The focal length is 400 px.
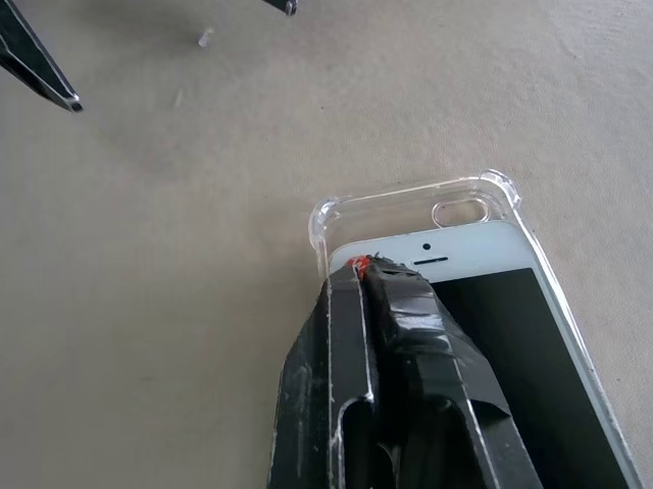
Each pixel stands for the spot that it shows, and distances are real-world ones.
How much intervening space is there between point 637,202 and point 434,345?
0.328 ft

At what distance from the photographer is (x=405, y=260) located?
0.341 feet

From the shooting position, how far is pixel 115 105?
0.148 meters

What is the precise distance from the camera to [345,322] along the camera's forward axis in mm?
66

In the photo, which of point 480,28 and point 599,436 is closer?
point 599,436

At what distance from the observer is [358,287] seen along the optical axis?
0.252ft

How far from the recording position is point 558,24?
150mm

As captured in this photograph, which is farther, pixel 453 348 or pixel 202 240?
pixel 202 240

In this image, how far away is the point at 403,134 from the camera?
5.30 inches

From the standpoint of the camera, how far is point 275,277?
11.5cm

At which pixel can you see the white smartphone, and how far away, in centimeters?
(510, 295), 10.1 centimeters

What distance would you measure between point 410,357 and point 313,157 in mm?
86

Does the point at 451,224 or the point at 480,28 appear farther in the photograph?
the point at 480,28

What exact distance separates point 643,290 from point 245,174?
119mm

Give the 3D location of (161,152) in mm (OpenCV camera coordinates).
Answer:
(-55, -32, 137)

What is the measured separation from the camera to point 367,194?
0.125 meters

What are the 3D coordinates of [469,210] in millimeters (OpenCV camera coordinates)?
(45, -10, 122)

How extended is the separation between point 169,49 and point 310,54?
57 mm

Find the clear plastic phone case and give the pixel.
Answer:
(408, 203)
